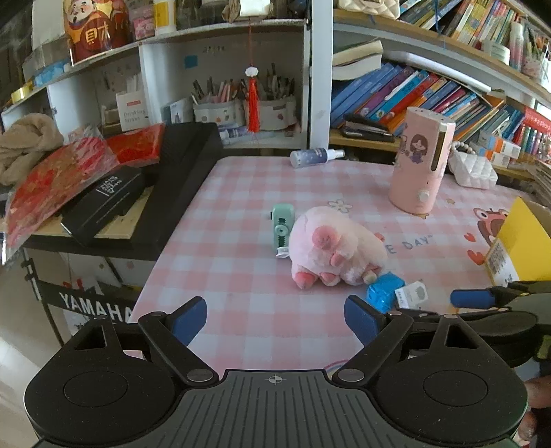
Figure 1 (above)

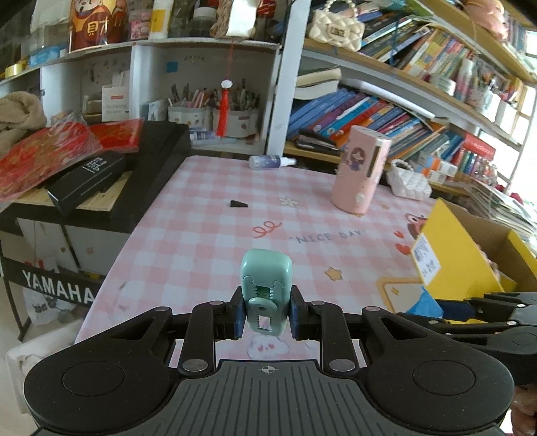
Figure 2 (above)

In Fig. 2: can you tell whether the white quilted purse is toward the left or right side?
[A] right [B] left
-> [A]
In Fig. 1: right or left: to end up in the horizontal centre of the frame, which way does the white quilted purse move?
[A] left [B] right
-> [A]
